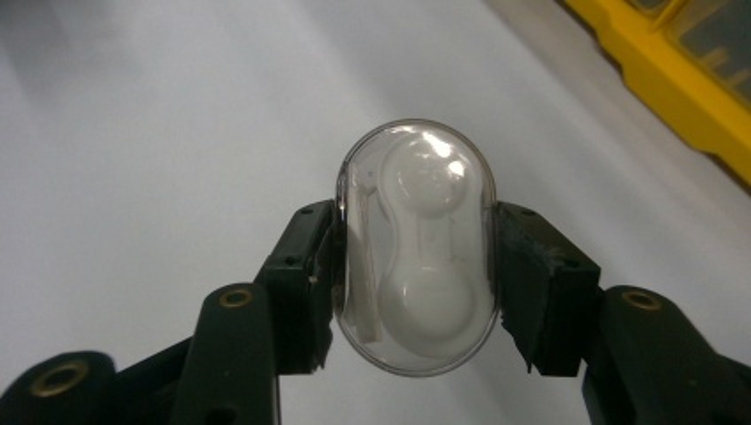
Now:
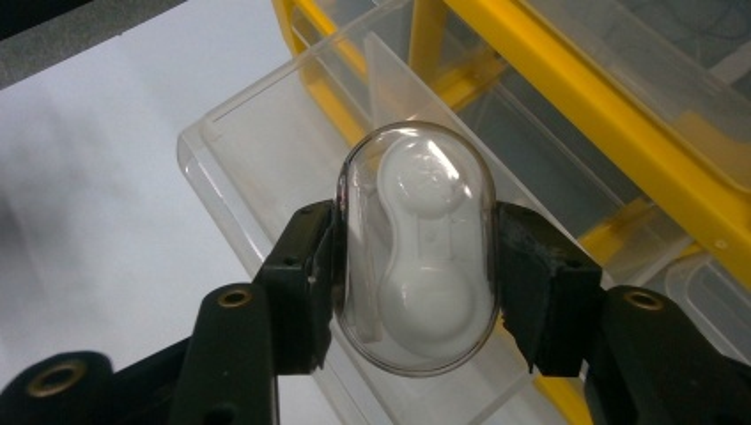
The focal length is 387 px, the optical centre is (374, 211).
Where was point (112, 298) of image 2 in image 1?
[145, 51]
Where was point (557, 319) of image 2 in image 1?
on the gripper
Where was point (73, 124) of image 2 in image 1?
out of view
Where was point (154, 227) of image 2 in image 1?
out of view
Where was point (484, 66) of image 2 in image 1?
out of view
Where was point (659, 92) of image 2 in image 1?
out of view
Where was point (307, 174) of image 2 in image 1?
out of view
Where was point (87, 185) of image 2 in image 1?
out of view
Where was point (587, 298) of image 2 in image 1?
on the gripper
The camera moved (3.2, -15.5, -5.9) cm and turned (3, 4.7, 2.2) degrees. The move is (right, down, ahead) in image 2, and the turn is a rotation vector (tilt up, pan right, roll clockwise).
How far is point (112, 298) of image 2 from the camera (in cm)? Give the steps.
Same point in image 1: (145, 51)
Lens distortion: small
Corrected for the turn = (145, 51) rotated by (-3, -4.7, -2.2) degrees = (99, 76)
Parallax in y = 76 - 298 = -222 px
Pixels from centre = 76 - 211 = -135 px
Depth = (focal length * move down - pixels from centre * move ahead) / parallax = (387 * (-15.5) - (-135) * (-5.9)) / (-222) = (-5998.5 - 796.5) / (-222) = -6795 / (-222) = 30.6 cm
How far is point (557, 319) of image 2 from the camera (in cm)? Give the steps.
Same point in image 1: it moves with the camera, so can't triangulate
Depth ~ 7.0 cm
